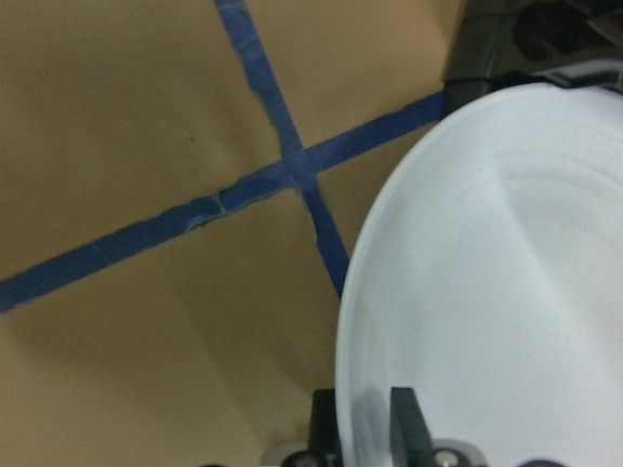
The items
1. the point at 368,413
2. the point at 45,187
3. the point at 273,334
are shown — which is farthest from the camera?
the point at 273,334

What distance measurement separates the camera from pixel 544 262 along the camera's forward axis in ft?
0.642

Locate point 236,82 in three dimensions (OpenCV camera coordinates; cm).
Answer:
(-2.8, -5.6, 18.6)

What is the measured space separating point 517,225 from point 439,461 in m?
0.110

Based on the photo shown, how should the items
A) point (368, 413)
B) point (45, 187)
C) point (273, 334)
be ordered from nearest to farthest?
point (368, 413)
point (45, 187)
point (273, 334)

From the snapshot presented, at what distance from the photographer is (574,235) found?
19.8cm

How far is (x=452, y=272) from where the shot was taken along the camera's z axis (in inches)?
7.34

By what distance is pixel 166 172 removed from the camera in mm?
183

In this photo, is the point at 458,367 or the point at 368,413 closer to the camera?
the point at 368,413

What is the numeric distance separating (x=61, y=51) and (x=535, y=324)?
0.200 metres

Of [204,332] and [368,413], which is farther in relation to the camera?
[204,332]

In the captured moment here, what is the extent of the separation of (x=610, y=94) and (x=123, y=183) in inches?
6.90

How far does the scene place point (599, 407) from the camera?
0.645 ft

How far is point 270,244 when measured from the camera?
0.196 metres

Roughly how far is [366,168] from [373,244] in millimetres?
54

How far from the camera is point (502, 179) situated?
18.6 cm

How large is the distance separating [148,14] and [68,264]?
0.300ft

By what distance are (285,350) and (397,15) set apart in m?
0.143

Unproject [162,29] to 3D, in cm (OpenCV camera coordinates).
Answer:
(-5.2, -7.2, 17.8)

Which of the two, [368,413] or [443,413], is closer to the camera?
[368,413]

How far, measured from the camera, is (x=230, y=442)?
0.648 ft

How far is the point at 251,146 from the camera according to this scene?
0.190m

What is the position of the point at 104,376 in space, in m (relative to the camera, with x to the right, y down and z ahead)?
(-0.075, 0.052, 0.183)
